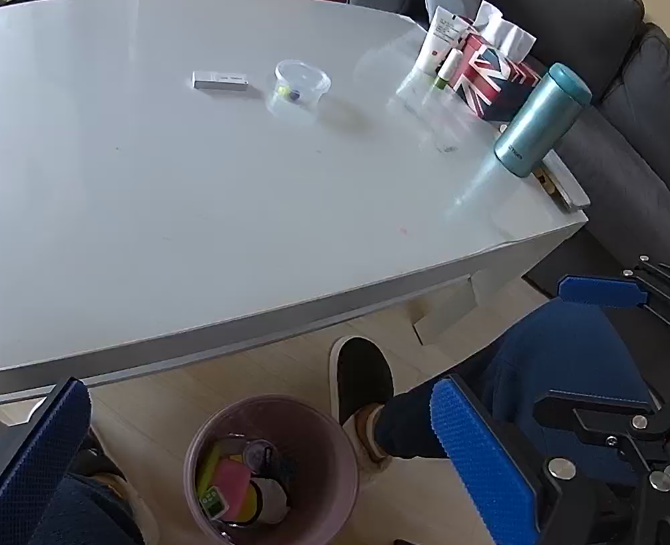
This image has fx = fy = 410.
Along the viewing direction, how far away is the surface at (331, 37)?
Roughly 54 centimetres.
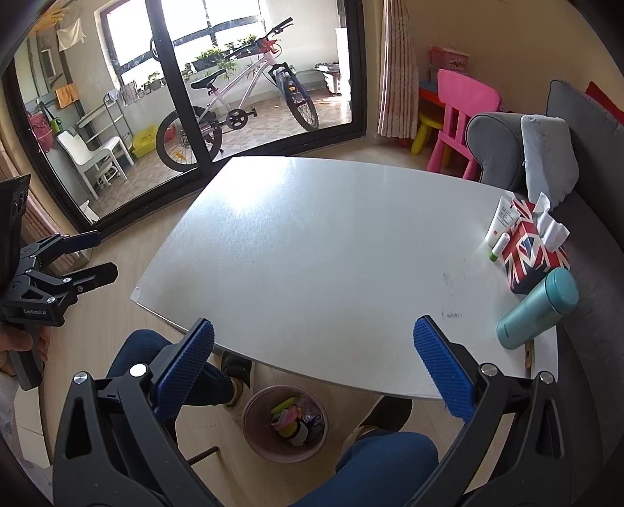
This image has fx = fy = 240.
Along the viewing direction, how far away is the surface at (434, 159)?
Roughly 120 centimetres.
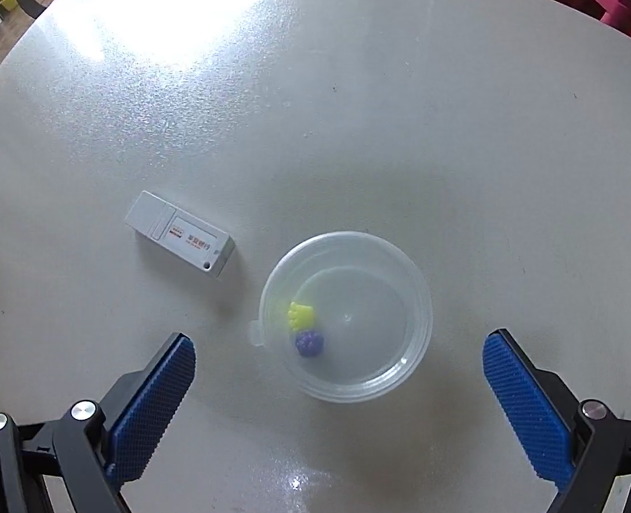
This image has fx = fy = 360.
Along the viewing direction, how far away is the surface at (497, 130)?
Roughly 16 centimetres.
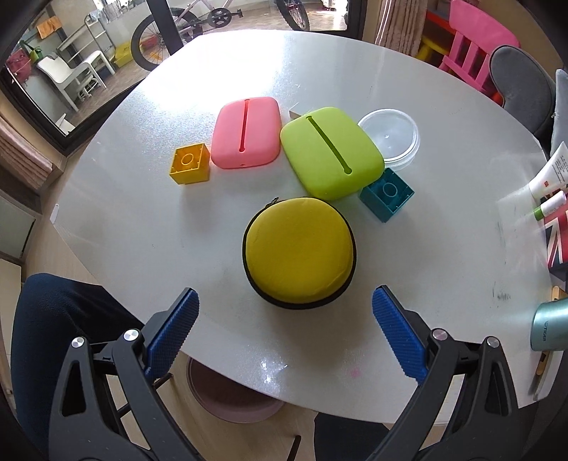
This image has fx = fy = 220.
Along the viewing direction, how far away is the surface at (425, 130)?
Roughly 20 centimetres.
